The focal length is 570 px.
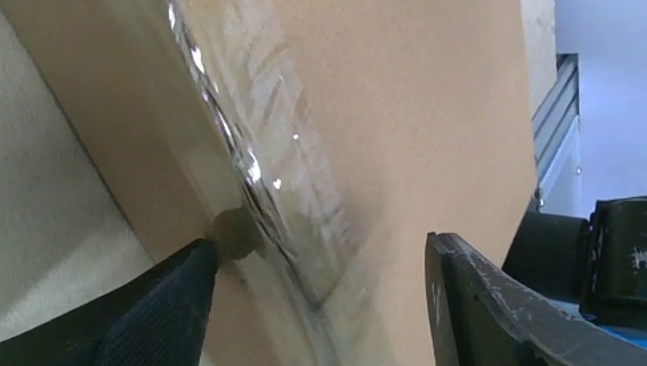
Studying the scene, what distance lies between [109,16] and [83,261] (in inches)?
2.87

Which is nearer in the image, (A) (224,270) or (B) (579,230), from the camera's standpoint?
(A) (224,270)

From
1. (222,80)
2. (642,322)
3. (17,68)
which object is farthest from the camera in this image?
(642,322)

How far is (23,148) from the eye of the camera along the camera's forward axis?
0.144 meters

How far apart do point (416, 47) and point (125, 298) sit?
0.418 ft

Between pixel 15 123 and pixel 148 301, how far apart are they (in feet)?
0.224

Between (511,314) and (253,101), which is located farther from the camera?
(253,101)

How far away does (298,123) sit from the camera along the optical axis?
0.141 metres

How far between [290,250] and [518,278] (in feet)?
0.995

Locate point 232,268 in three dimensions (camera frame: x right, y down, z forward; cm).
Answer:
(-2.3, 2.2, 15.3)

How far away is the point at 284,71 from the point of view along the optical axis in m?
0.136

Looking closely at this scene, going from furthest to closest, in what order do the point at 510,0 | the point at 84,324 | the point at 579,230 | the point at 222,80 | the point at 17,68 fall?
1. the point at 579,230
2. the point at 510,0
3. the point at 17,68
4. the point at 222,80
5. the point at 84,324

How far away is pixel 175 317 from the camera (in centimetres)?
11.8

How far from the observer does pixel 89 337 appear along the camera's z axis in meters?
0.086

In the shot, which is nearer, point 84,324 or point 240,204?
point 84,324

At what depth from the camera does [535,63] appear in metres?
0.512

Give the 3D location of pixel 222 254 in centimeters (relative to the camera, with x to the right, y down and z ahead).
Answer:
(-2.6, 1.8, 15.1)

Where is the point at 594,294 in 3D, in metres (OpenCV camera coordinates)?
(0.173, 0.071, 0.357)

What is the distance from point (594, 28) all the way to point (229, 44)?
582mm

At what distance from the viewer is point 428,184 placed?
0.203 m

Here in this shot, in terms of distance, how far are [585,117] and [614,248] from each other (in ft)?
1.121

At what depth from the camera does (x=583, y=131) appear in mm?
659

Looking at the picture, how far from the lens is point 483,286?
106mm
